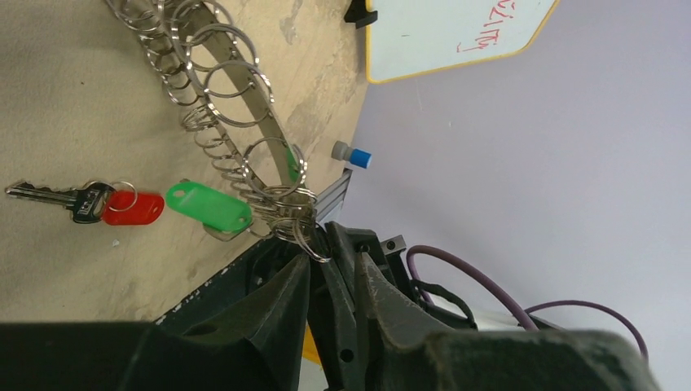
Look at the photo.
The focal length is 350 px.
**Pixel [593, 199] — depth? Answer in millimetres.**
619

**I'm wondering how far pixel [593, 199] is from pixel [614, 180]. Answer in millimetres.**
45

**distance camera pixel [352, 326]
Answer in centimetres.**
18.4

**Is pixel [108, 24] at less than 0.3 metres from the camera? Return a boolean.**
true

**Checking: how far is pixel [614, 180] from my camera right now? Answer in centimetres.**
59.9

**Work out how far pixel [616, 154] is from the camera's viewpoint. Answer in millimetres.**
588

